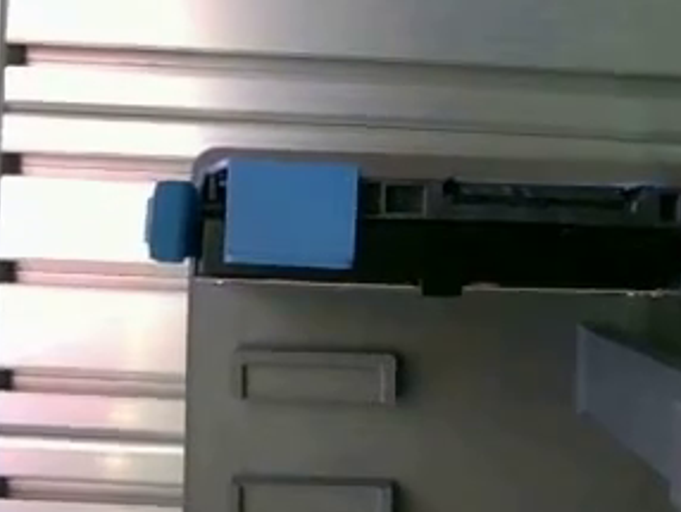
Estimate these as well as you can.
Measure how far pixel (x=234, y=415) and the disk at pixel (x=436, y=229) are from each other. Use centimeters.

Around 17.3 cm.

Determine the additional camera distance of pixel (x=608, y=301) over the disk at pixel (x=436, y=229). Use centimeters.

14.8 cm behind.

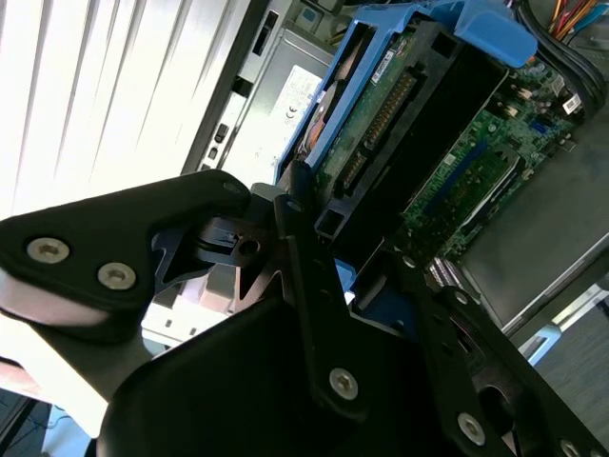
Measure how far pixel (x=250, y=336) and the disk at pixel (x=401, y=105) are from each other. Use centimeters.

Around 8.1 cm.

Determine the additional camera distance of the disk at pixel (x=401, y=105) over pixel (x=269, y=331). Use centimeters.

3.6 cm behind.

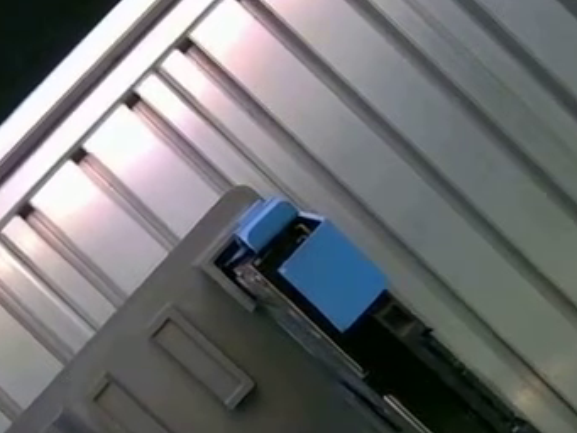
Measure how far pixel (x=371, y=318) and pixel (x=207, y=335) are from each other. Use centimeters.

Around 15.0 cm.

